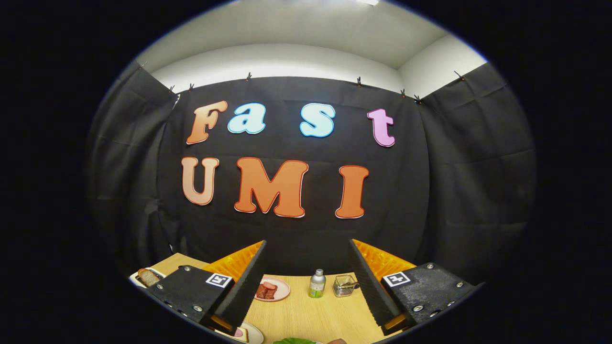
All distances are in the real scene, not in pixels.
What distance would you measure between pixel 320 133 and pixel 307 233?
57.4 centimetres

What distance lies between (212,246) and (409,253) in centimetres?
120.9

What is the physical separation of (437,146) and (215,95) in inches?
59.38

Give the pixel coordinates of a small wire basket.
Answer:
[345, 285]

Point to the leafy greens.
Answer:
[294, 341]

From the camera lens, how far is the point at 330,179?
2.414 feet

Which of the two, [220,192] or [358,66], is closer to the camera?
[220,192]

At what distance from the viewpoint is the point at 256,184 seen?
0.727 metres

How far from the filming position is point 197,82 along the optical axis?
35.04 inches

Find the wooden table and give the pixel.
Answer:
(306, 313)

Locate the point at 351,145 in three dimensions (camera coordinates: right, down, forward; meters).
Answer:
(0.208, -0.191, 0.761)

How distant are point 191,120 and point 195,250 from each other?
101.2 centimetres

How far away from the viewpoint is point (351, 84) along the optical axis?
2.678 feet

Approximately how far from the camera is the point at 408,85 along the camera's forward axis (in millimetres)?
1018

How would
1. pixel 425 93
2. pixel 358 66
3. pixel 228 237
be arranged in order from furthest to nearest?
pixel 358 66 > pixel 425 93 > pixel 228 237

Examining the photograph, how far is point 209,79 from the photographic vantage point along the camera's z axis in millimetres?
899

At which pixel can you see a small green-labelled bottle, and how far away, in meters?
(317, 284), 0.445 meters

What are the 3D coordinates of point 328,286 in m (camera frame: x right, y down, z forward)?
(0.084, 0.573, 0.556)

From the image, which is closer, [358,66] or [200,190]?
[200,190]

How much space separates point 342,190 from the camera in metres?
0.733

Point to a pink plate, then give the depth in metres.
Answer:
[284, 290], 0.500 metres

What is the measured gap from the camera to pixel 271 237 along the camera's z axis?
2.335 ft

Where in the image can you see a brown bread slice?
[148,276]
